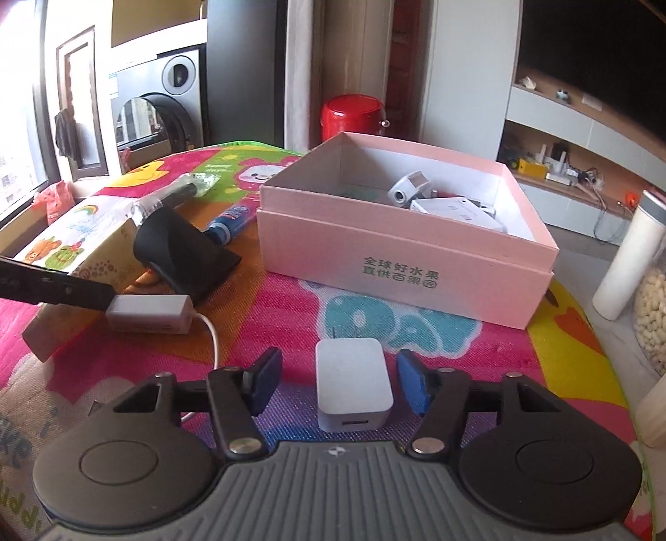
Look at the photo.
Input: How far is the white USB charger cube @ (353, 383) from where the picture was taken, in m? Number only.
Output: 0.138
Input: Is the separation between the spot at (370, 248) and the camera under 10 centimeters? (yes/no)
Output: no
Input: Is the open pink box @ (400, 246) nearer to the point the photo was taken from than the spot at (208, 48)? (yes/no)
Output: yes
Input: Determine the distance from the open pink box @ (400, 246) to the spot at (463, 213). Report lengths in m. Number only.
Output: 0.132
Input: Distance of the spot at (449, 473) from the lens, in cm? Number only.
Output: 4.8
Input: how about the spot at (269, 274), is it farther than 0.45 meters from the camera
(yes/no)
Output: no
